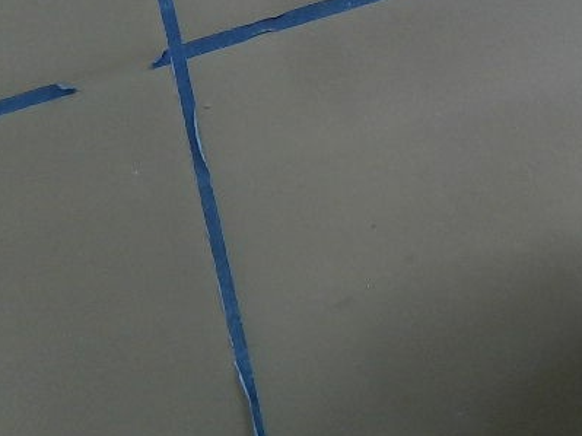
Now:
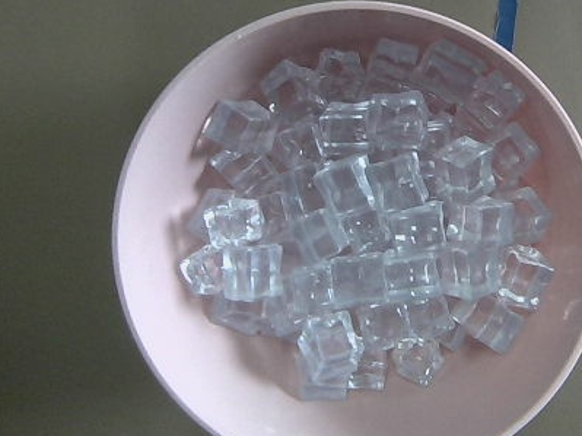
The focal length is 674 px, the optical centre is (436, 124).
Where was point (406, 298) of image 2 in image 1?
out of view
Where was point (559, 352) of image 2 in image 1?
out of view
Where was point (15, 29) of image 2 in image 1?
[444, 224]
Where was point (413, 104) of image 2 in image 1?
out of view
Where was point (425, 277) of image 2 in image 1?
out of view
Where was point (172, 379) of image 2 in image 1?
out of view
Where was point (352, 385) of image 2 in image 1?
out of view
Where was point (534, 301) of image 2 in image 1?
out of view
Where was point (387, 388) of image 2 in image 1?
out of view
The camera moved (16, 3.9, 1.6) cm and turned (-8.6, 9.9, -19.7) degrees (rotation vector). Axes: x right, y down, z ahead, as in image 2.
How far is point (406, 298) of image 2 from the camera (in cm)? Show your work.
Same point in image 1: out of view, so can't triangulate
Depth by eye ≈ 31.8 cm
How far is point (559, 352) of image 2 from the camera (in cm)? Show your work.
Same point in image 1: out of view, so can't triangulate
Depth by eye ≈ 28.7 cm
